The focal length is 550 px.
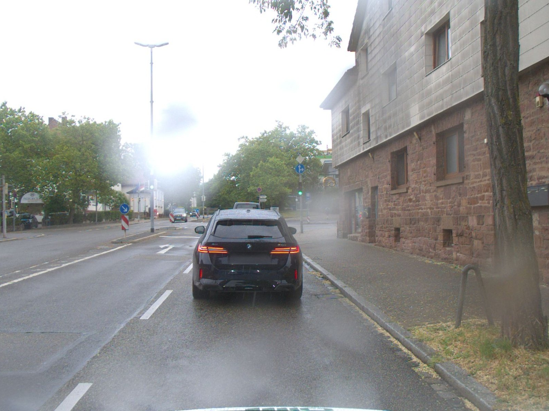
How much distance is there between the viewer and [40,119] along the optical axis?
182ft

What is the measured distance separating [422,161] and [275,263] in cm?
850

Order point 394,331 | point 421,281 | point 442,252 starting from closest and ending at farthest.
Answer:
point 394,331 < point 421,281 < point 442,252

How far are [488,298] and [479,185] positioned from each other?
249 inches

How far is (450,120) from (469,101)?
1228 millimetres

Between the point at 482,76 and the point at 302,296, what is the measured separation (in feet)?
20.5

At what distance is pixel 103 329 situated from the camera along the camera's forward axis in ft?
22.7

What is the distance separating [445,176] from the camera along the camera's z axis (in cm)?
1462

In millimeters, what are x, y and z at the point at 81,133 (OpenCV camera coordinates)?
(-20477, -7296, 58252)

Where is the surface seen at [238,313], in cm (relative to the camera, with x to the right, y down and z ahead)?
(-54, 158, 847)

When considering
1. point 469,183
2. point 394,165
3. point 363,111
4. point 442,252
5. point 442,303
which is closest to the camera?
point 442,303

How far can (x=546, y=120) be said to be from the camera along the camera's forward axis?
9794 millimetres

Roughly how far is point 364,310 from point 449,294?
156 cm

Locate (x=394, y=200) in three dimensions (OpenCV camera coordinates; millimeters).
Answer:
(3949, -170, 18368)

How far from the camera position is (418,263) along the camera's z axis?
13715mm

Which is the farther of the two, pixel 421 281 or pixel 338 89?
pixel 338 89

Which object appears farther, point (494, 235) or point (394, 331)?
point (494, 235)

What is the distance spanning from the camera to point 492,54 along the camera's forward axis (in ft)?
17.7

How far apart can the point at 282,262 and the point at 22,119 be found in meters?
52.7

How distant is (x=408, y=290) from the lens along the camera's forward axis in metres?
9.97

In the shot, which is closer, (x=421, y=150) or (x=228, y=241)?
(x=228, y=241)

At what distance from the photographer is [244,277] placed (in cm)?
856

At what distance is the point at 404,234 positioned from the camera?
17.1 meters
